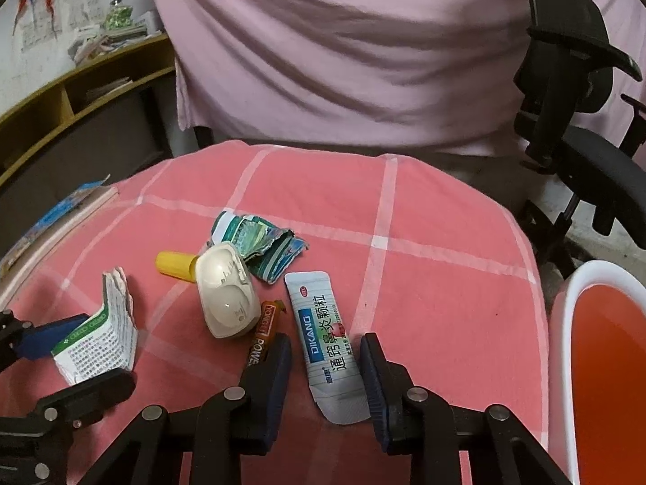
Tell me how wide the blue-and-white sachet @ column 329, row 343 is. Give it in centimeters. Maybe 2.0 cm.
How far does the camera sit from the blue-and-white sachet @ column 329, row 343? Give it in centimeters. It's about 11.6 cm away.
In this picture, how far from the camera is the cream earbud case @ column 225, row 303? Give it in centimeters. I'd say 12.1 cm.
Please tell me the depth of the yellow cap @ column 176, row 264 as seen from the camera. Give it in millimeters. Somewhere near 139 mm.
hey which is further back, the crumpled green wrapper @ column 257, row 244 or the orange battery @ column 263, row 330 Probably the crumpled green wrapper.
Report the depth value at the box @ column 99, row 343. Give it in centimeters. I'd estimate 10.5 cm.
